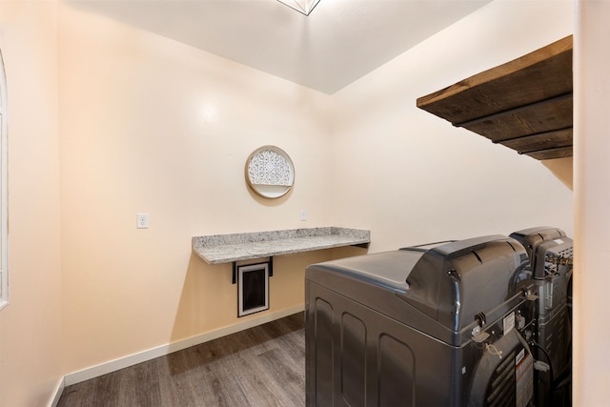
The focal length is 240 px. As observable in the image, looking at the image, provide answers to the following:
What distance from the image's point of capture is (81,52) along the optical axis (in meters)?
1.71

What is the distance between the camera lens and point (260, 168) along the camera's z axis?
8.11ft

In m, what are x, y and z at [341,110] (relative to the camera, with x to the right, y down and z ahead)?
(0.43, -1.10, 2.88)

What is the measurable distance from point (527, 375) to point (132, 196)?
93.4 inches

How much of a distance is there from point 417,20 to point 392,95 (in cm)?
60

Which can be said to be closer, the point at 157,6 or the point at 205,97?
the point at 157,6

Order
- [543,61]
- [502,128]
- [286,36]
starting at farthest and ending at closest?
[286,36]
[502,128]
[543,61]

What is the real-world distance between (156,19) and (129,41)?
0.90ft

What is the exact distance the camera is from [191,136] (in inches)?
83.0

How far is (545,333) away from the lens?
2.92ft

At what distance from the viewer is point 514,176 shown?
1.57m

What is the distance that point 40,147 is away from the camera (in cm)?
133

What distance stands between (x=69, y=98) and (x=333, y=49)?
2.03 metres

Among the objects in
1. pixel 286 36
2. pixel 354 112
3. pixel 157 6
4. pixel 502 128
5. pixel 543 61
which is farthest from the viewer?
pixel 354 112

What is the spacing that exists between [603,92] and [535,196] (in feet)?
5.12

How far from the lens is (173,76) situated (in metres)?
2.05

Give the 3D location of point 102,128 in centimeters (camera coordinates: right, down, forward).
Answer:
(-147, -55, 177)

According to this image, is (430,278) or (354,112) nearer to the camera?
(430,278)

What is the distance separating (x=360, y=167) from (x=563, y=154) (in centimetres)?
153

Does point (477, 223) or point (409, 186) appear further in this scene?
point (409, 186)

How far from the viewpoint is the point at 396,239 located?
7.44ft

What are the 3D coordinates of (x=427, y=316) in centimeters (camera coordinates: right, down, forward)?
(30, 28, 60)

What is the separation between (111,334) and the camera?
1797mm
